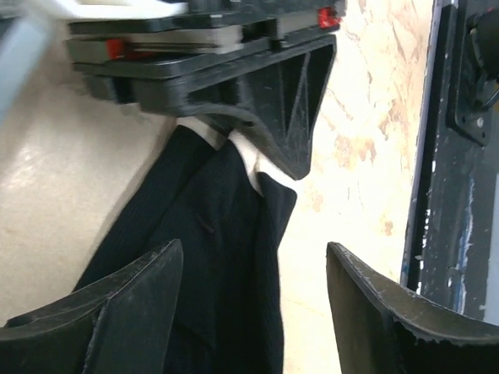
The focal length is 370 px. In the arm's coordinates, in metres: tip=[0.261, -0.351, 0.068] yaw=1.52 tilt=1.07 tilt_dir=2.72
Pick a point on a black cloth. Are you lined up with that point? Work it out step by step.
Black cloth: at (196, 203)
Spot straight below the gripper: (208, 245)
Gap right in the picture: about -0.008 m
Gap up in the picture: about 0.021 m
Picture right, in the arm's axes = (cos(yaw), sin(yaw)) = (cos(1.52), sin(1.52)) = (0.051, 0.999)
Picture up, in the arm's axes = (-sin(yaw), cos(yaw)) = (-0.999, 0.051)
Move = gap right * picture right + gap up * picture up = -0.008 * (0.051, 0.999) + 0.021 * (-0.999, 0.051) = (-0.021, -0.007) m
Goal = tip + move = (0.261, -0.351) + (-0.021, -0.007) = (0.240, -0.358) m
Length of the move = sqrt((-0.021)^2 + (-0.007)^2) = 0.022 m
Lined up (within 0.02 m)? 0.022 >= 0.02, so no
